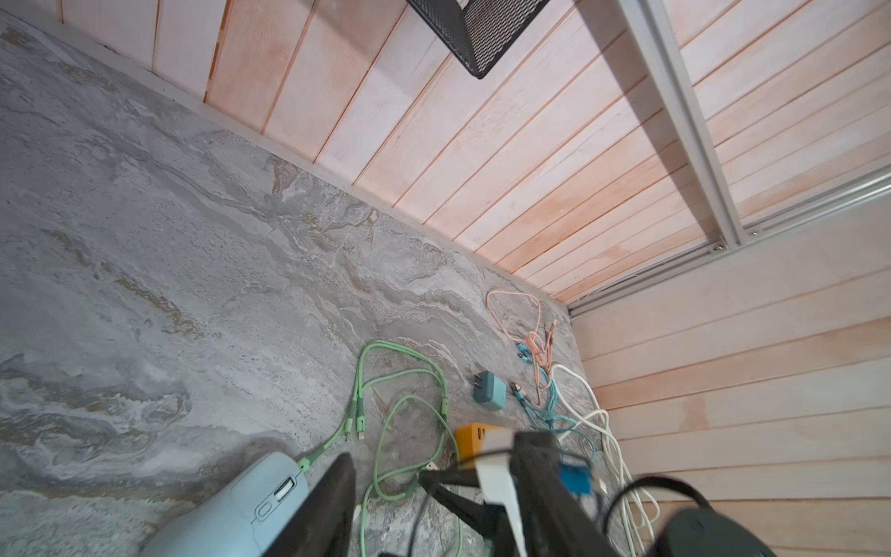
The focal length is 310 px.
**What direction, left or right, puts the gripper in line with the teal charger block at (x=490, y=391)? Answer in JSON.**
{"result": "right"}

**Along the line the hand is pointing, how far ahead of the fingertips does the teal charger block at (x=490, y=391) lie in mm? Answer in JSON.**
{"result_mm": 275}

